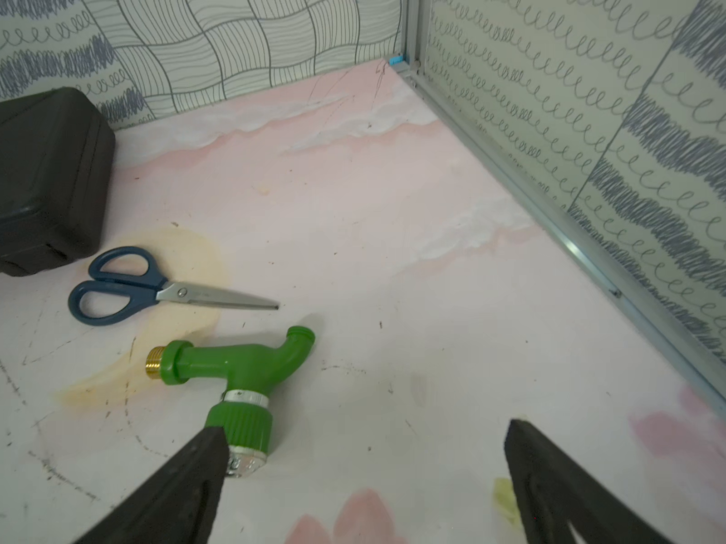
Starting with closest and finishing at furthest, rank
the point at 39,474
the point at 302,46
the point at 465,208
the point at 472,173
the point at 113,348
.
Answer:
the point at 39,474, the point at 113,348, the point at 465,208, the point at 472,173, the point at 302,46

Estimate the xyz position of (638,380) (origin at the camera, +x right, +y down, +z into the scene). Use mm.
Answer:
(181, 66, 202)

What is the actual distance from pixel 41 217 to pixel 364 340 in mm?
265

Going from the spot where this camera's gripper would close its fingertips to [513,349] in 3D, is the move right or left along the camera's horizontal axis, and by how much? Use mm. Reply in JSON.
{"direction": "right", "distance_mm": 105}

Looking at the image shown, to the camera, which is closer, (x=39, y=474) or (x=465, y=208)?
(x=39, y=474)

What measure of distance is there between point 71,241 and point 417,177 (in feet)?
1.04

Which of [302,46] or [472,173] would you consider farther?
[302,46]

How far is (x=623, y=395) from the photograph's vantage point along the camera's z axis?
0.20 meters

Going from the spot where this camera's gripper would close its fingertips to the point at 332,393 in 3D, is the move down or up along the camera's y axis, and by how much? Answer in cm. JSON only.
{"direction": "down", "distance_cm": 2.6}

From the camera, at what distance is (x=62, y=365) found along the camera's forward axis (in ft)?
0.74

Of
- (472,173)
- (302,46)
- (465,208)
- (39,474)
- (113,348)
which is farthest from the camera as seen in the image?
(302,46)

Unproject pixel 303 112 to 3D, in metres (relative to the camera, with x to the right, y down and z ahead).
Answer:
(-0.077, -0.191, 0.387)

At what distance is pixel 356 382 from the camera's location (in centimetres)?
20.8

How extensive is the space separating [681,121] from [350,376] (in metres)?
0.29

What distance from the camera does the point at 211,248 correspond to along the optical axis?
0.28 metres

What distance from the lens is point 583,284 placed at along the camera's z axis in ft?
0.79

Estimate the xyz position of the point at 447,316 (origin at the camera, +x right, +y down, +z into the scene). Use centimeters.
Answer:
(6.3, 3.1, 23.0)

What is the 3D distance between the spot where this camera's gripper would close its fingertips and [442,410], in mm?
118

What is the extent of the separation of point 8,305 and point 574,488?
392 mm

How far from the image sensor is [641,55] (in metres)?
0.23

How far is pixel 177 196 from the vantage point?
12.38 inches

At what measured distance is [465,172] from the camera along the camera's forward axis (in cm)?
31.4

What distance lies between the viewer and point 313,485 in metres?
0.18

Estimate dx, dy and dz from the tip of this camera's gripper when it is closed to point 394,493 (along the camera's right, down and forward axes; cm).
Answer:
(1.7, 6.8, 7.9)

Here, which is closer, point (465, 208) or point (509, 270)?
point (509, 270)

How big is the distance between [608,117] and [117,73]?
0.55m

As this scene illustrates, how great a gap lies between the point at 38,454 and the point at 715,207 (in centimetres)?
48.7
